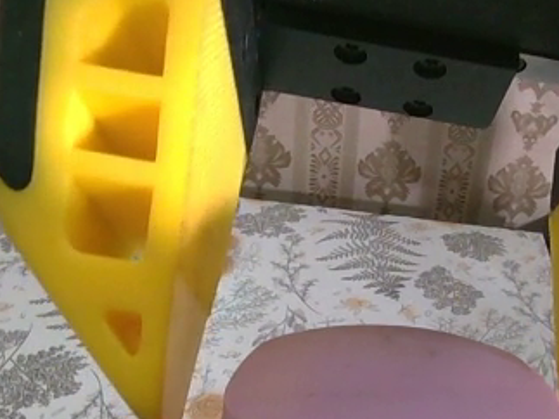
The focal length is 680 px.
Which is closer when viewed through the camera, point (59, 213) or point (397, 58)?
point (59, 213)

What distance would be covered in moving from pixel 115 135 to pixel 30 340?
43.7 cm

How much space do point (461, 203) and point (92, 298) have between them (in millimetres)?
673

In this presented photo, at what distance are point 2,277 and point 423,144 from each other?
41.1 cm

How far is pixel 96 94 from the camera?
9.0 centimetres

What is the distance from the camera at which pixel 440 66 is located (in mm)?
134

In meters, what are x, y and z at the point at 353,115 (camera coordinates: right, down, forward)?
(0.079, -0.096, 0.706)

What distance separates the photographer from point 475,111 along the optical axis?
0.464 feet

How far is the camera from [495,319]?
0.52 meters

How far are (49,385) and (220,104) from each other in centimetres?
39.7

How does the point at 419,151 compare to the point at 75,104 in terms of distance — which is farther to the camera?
the point at 419,151

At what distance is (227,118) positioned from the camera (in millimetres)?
107

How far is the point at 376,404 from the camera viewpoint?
0.223 feet

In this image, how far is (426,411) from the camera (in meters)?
0.07

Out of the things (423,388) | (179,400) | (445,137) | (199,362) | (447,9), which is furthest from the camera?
(445,137)

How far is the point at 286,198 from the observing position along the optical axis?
764 millimetres

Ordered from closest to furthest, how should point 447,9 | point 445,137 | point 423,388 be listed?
point 423,388 < point 447,9 < point 445,137

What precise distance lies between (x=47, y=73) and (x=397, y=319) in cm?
46.1

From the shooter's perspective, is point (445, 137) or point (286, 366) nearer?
point (286, 366)

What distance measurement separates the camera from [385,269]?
1.936 feet

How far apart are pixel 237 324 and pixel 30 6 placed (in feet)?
1.43

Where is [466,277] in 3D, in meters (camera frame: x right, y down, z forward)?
(0.166, 0.060, 0.581)

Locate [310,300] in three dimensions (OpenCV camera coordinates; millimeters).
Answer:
(26, 74, 543)
